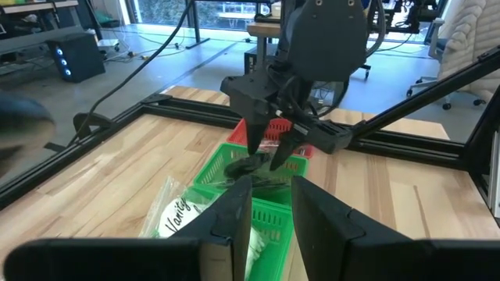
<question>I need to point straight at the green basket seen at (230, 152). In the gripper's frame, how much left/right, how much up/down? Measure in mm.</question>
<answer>49 millimeters left, then 113 millimeters down.</answer>
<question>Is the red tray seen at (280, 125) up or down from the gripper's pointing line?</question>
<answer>Down.</answer>
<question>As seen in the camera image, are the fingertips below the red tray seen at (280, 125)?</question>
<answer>Yes.</answer>
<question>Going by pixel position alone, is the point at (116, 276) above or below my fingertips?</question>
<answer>Below.</answer>
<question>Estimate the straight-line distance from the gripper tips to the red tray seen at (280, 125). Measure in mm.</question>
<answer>423 millimeters.</answer>
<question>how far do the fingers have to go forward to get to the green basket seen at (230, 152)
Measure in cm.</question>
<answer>31.7 centimeters.</answer>
